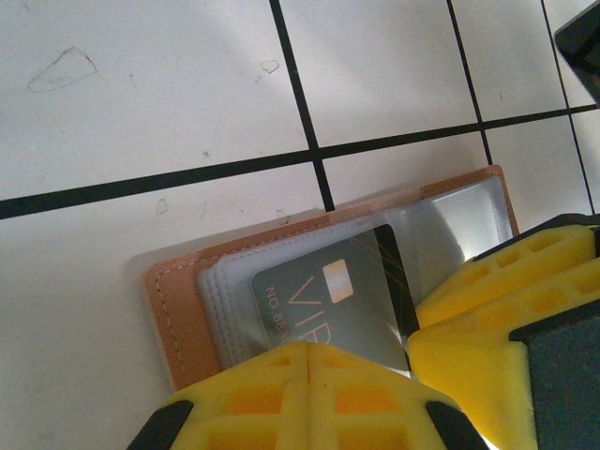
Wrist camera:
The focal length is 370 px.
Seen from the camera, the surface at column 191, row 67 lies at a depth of 10 centimetres.
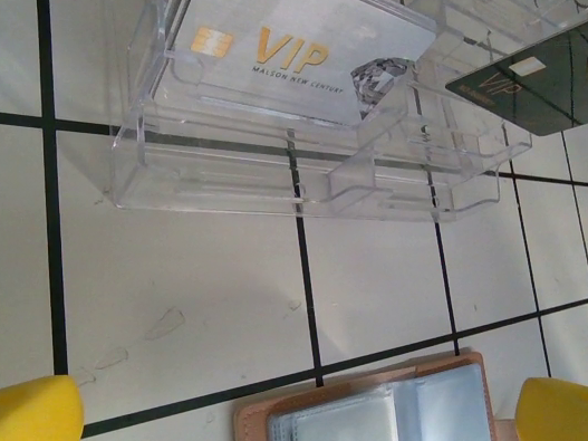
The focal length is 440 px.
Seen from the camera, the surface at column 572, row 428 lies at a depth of 8 centimetres.
